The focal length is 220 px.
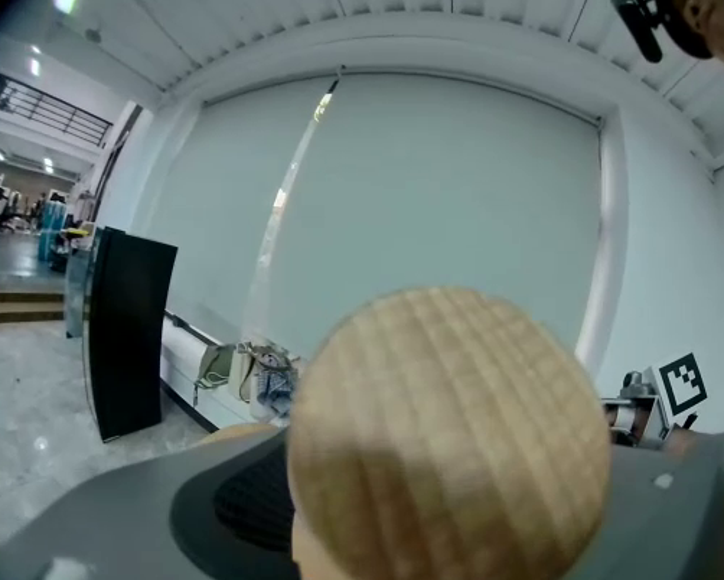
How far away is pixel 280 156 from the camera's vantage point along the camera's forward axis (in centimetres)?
136.3

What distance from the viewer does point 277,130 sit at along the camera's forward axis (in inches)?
55.61

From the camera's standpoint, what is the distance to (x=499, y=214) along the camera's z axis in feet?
3.003

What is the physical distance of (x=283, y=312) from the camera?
123.1 centimetres

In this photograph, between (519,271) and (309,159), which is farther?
(309,159)

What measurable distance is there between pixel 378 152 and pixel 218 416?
176.3 cm

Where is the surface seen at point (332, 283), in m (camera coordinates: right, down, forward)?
(-0.155, -0.035, 1.149)

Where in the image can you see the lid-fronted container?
[447, 456]

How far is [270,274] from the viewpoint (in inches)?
50.41

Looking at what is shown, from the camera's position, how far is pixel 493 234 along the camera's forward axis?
91.6 centimetres

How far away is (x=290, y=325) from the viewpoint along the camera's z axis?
1.208 m

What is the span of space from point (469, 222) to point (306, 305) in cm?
93.8

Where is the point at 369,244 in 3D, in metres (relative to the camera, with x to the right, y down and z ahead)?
(0.038, -0.231, 1.104)

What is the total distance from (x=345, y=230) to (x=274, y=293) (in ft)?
1.791

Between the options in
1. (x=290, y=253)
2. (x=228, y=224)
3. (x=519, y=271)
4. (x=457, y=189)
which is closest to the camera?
(x=519, y=271)

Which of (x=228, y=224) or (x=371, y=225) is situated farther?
(x=228, y=224)

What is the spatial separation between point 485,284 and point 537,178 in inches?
26.01

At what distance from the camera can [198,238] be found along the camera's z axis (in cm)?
154.5
